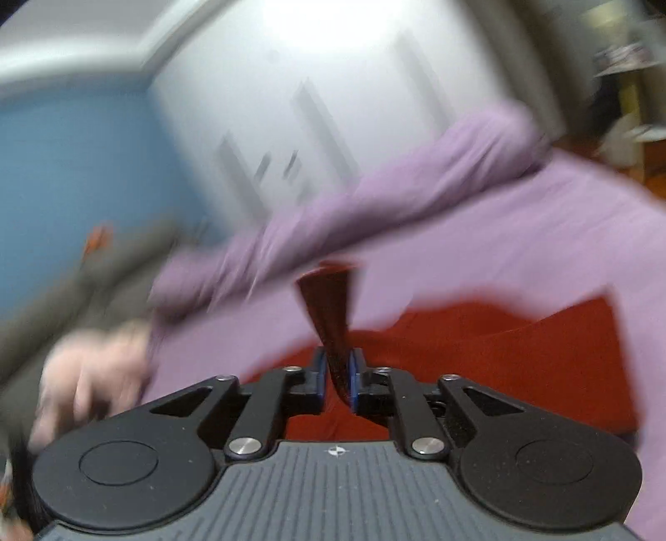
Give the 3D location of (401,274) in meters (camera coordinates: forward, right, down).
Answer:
(0.614, 0.127, -0.016)

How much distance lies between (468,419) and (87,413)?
0.975m

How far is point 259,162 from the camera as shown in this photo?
2.267 m

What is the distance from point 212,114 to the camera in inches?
84.83

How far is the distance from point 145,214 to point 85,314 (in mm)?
1026

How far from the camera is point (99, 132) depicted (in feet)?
5.354

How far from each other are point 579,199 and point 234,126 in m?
2.414

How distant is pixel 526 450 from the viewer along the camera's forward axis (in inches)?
1.90

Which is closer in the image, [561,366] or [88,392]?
[561,366]

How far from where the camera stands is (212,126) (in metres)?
2.209

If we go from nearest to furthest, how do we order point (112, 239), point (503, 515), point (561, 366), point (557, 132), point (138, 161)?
1. point (503, 515)
2. point (561, 366)
3. point (112, 239)
4. point (138, 161)
5. point (557, 132)

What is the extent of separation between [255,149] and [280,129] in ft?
0.889

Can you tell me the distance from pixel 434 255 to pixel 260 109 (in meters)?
2.076

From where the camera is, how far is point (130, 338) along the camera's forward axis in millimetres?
786

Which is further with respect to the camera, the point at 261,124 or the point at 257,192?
the point at 257,192

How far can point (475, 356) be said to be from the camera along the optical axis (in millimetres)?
306

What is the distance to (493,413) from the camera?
2.77 inches

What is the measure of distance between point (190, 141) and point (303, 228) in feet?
6.991

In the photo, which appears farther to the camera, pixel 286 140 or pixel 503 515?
pixel 286 140

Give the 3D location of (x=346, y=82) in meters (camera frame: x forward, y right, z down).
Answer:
(1.813, 0.058, -1.374)

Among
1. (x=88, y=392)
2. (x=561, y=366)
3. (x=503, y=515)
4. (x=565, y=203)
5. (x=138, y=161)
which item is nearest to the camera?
(x=503, y=515)

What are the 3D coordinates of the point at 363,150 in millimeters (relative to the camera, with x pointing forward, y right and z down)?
(2038, 176, -925)

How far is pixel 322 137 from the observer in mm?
2058
